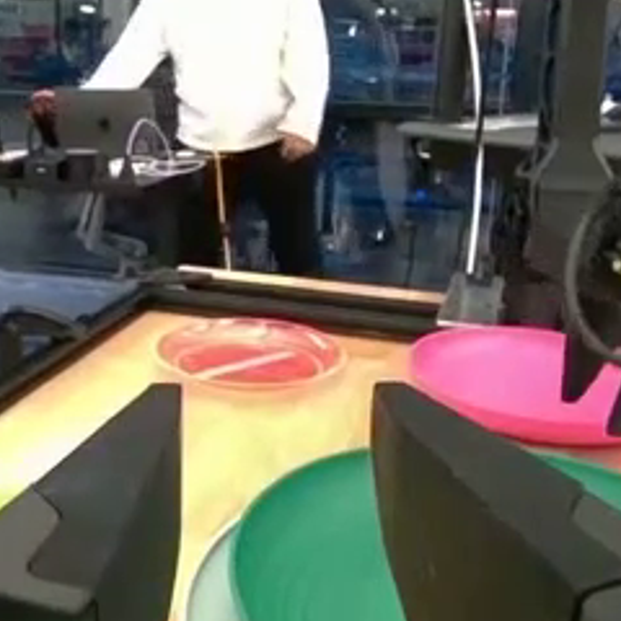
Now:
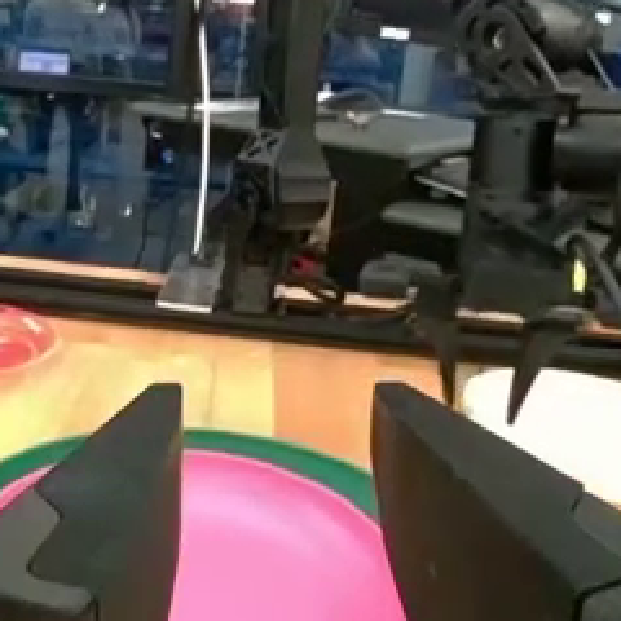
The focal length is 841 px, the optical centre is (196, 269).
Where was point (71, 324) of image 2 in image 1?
[353, 341]
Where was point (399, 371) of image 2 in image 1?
out of view
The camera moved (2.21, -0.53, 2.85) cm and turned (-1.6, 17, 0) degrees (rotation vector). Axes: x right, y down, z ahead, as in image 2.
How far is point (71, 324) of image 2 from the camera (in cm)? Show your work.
In image 1: (353, 341)
Lens distortion: small
Corrected for the turn = (353, 341) rotated by (1.6, -17, 0) degrees = (101, 317)
Shift in x = 101 - 71 = 30 px
Pixels from centre = 101 - 196 = -95 px
Depth = (focal length × move right - pixels from centre × move ahead) / shift = (841 × 2.21 - (-95) × 2.85) / 30 = (1858.61 - (-270.75)) / 30 = 2129.36 / 30 = 71.0 cm
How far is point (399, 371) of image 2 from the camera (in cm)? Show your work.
In image 1: out of view, so can't triangulate
Depth by eye ≈ 67.2 cm
